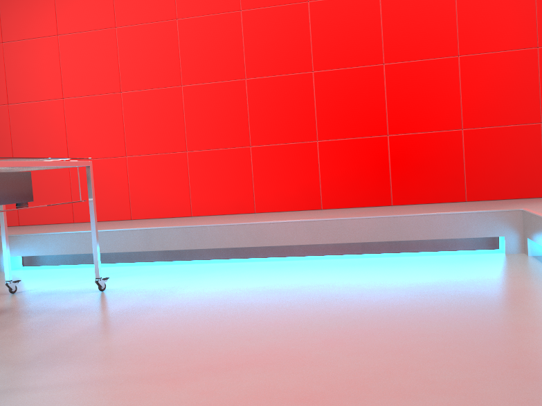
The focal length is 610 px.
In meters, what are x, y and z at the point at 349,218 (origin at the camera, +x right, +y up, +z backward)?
(0.46, -0.09, -3.66)

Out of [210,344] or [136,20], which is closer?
[210,344]

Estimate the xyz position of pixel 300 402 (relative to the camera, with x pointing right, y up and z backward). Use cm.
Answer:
(7, -48, -148)

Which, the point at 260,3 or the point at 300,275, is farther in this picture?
the point at 260,3

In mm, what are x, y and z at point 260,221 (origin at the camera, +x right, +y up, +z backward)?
(-64, -115, -3777)

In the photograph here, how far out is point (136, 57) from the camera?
4697 millimetres

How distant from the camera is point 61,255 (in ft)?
14.0

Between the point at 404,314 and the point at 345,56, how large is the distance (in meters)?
2.57

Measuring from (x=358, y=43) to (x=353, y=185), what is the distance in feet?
3.29

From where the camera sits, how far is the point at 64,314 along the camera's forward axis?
2.65 m

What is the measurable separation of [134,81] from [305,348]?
3.32 m

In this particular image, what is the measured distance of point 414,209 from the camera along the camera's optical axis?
3.97m

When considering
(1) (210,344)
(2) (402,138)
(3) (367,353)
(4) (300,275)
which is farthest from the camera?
(2) (402,138)

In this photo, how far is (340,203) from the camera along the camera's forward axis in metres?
4.47

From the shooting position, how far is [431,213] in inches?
141

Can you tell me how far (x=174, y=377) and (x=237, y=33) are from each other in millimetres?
3310

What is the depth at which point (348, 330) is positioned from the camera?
2109 millimetres

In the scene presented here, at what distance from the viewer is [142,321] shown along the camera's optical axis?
2.43 m

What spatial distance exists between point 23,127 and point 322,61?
247 cm

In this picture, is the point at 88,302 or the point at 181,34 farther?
the point at 181,34

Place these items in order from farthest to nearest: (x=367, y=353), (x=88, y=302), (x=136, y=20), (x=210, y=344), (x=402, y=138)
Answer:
(x=136, y=20)
(x=402, y=138)
(x=88, y=302)
(x=210, y=344)
(x=367, y=353)

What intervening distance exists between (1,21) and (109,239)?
7.39 feet

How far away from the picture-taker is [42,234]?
4.07m
